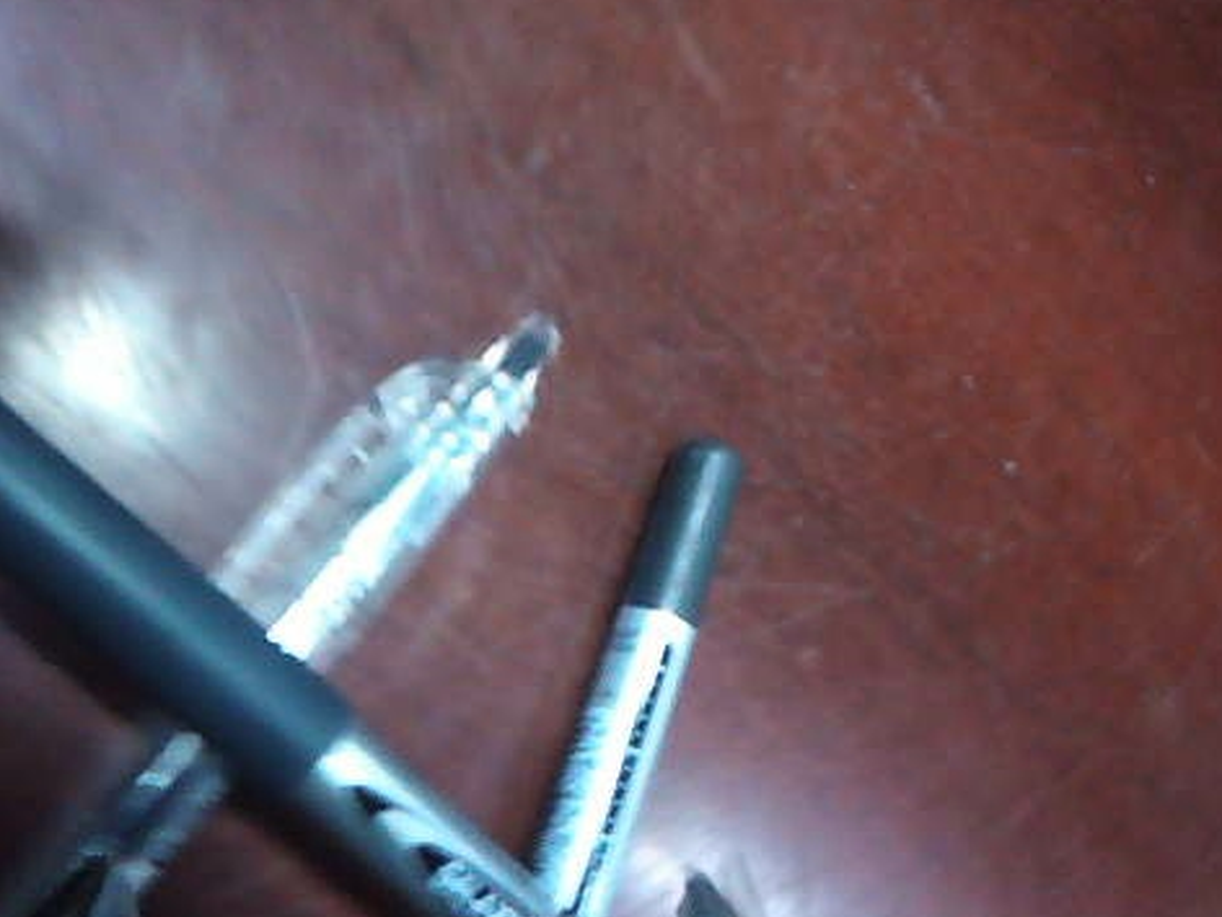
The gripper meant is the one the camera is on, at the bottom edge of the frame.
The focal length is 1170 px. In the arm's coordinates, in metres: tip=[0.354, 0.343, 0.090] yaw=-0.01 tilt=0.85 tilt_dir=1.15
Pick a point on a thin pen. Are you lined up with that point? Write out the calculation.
Thin pen: pixel (633, 695)
Going straight down, the gripper lands at: (352, 869)
Offset right in the image ~ 0.036 m
Offset up in the image ~ 0.016 m
Image right, in the arm's axes = (cos(yaw), sin(yaw)) = (cos(-0.01), sin(-0.01)) = (1.000, -0.010)
Image up, in the arm's axes = (-sin(yaw), cos(yaw)) = (0.010, 1.000)
Move = offset right * image right + offset up * image up = 0.036 * (1.000, -0.010) + 0.016 * (0.010, 1.000) = (0.036, 0.016) m
Goal = tip + move = (0.354, 0.343) + (0.036, 0.016) = (0.390, 0.359) m
Length of the move = sqrt(0.036**2 + 0.016**2) = 0.039 m
Lined up (within 0.02 m)? 0.039 >= 0.02, so no
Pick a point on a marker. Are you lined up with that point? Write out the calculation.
Marker: pixel (156, 643)
Going straight down, the gripper lands at: (352, 869)
Offset right in the image ~ -0.020 m
Offset up in the image ~ 0.020 m
Image right, in the arm's axes = (cos(yaw), sin(yaw)) = (cos(-0.01), sin(-0.01)) = (1.000, -0.010)
Image up, in the arm's axes = (-sin(yaw), cos(yaw)) = (0.010, 1.000)
Move = offset right * image right + offset up * image up = -0.020 * (1.000, -0.010) + 0.020 * (0.010, 1.000) = (-0.020, 0.020) m
Goal = tip + move = (0.354, 0.343) + (-0.020, 0.020) = (0.334, 0.363) m
Length of the move = sqrt((-0.020)**2 + 0.020**2) = 0.028 m
Lined up (within 0.02 m)? 0.028 >= 0.02, so no
